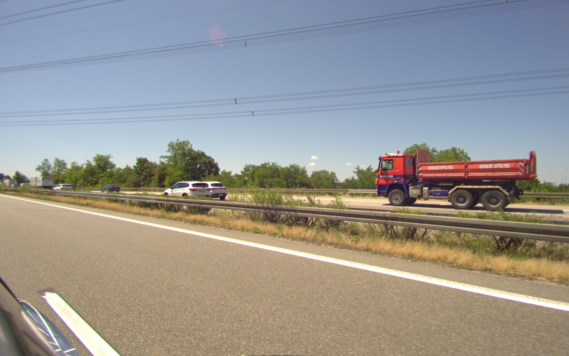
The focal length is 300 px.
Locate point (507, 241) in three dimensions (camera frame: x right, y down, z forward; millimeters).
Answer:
(4456, 1230, 5785)

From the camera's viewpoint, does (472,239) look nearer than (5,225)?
Yes

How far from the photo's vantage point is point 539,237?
17.4ft

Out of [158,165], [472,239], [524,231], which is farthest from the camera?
[158,165]

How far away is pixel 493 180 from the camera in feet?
51.3

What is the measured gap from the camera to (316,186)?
1393 inches

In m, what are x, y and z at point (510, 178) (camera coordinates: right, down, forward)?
(11.66, 0.06, 14.98)

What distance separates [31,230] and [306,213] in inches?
335

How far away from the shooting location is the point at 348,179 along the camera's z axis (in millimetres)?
37705

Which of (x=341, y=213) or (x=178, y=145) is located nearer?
(x=341, y=213)

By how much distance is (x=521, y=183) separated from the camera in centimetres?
1495

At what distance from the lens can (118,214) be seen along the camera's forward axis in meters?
14.1

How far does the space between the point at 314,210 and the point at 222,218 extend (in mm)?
4467

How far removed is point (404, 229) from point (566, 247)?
10.4 feet

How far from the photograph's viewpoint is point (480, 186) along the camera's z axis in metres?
16.1

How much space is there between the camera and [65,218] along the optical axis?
12.4 m

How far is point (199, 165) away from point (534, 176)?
51.9m

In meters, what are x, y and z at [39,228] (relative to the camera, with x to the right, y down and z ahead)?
(-7.82, 1.63, 9.61)

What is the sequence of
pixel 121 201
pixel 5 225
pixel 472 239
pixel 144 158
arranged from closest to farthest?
pixel 472 239
pixel 5 225
pixel 121 201
pixel 144 158

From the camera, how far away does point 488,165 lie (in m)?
15.4

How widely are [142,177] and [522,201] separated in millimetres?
66720

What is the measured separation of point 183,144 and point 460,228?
55.4 m

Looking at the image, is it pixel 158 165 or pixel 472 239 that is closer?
pixel 472 239
